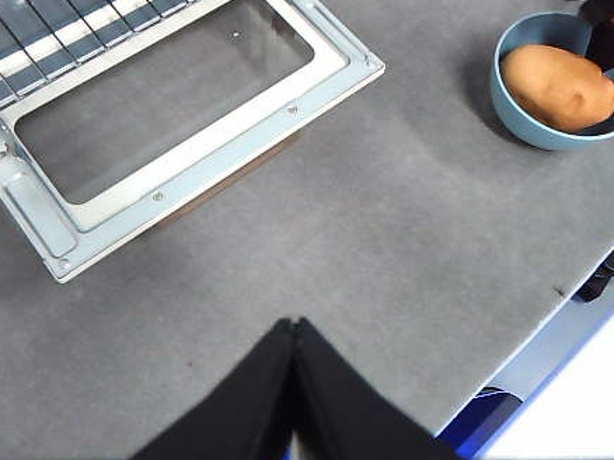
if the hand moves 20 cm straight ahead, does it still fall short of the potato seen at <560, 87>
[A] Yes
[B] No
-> [A]
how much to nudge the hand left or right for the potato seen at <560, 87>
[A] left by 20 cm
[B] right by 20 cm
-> [B]
